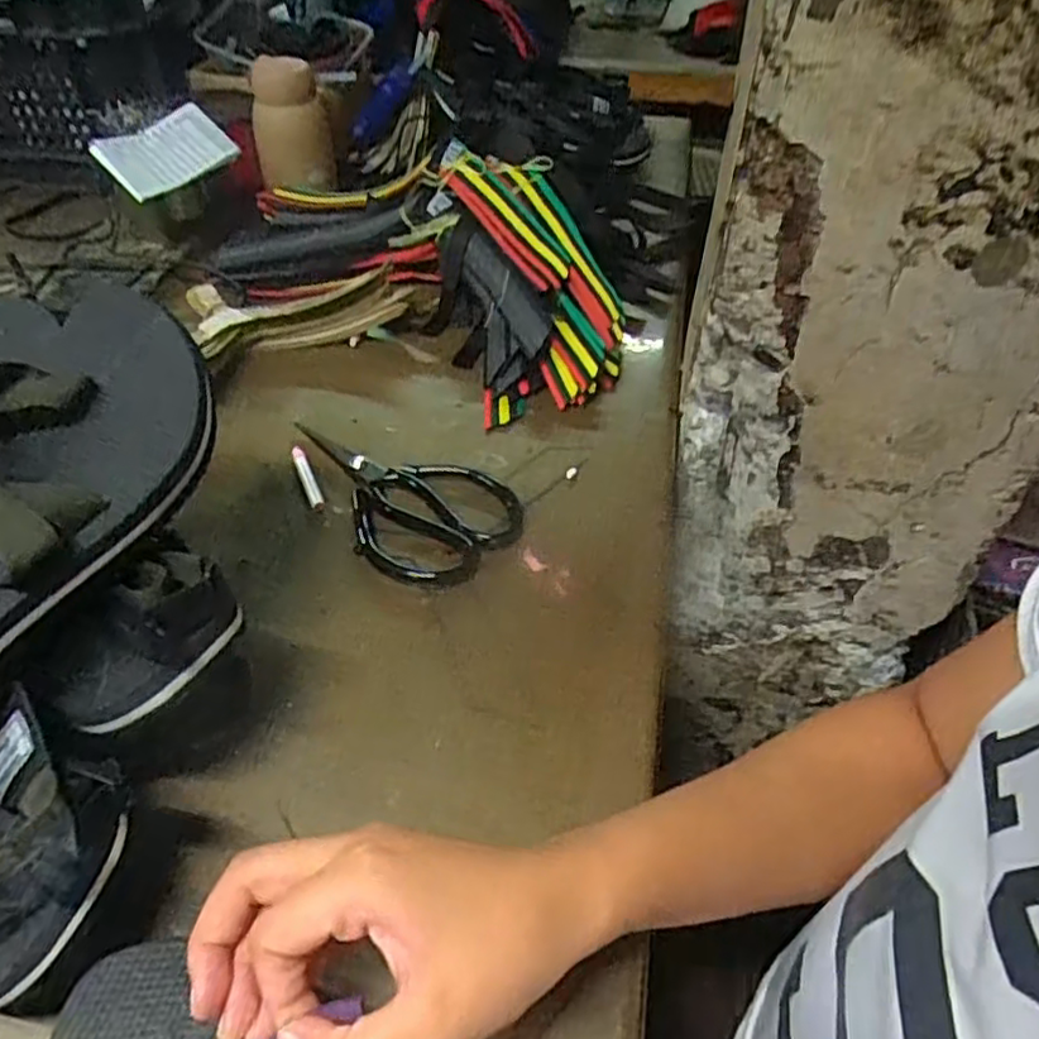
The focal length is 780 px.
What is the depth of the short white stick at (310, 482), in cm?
52.5
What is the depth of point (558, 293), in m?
0.61
